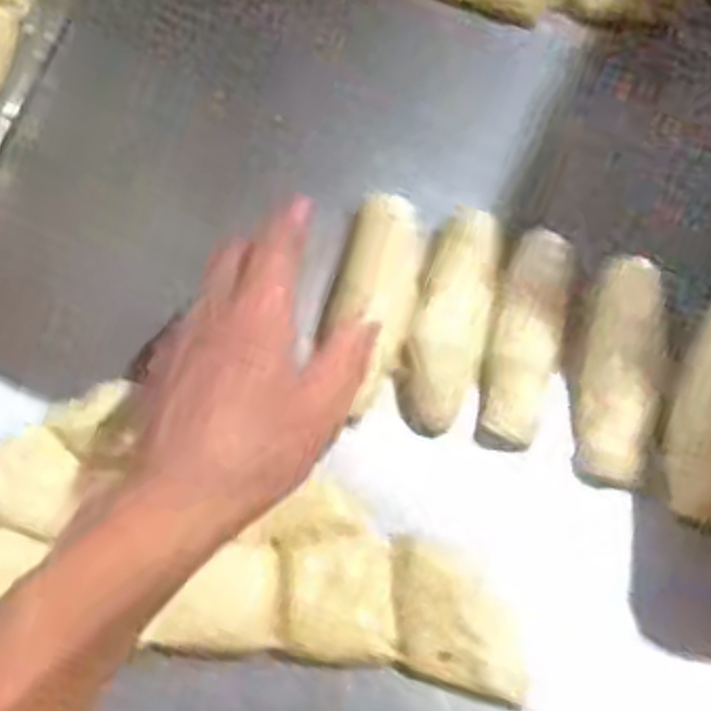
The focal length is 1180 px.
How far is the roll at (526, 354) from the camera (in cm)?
55.4
